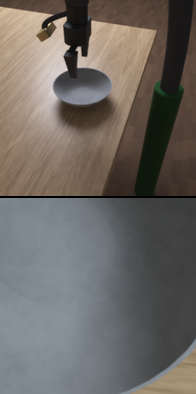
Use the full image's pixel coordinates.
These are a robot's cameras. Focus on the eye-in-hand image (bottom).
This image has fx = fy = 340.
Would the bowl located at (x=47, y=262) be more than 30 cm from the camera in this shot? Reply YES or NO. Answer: NO
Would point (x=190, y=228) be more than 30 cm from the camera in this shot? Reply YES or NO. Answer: NO
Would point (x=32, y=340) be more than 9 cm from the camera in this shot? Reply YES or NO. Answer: YES
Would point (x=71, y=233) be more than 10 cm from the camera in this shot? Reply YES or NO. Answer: YES
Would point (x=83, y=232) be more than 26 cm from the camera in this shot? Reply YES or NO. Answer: NO
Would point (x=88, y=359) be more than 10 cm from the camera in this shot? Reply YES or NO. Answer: YES
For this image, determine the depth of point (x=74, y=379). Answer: about 21.7 cm
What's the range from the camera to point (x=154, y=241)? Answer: about 18.6 cm
